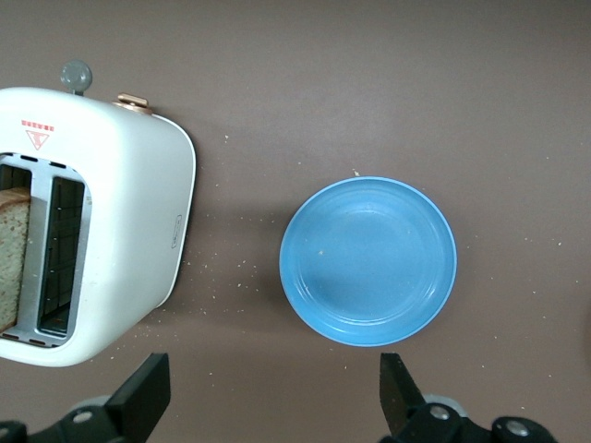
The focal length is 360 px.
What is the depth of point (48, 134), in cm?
25.9
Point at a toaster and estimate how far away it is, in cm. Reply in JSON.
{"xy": [105, 168], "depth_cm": 26.4}
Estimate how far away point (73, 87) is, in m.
0.28
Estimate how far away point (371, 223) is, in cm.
41.5
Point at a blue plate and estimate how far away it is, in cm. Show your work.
Pixel: (367, 256)
Edge pixels: (280, 261), (456, 261)
Size in the image = 456 - 280 = 176 px
Physical size: about 19.9 cm
Distance from the camera = focal length * physical size / size in the image = 360 * 19.9 / 176 = 40.7 cm
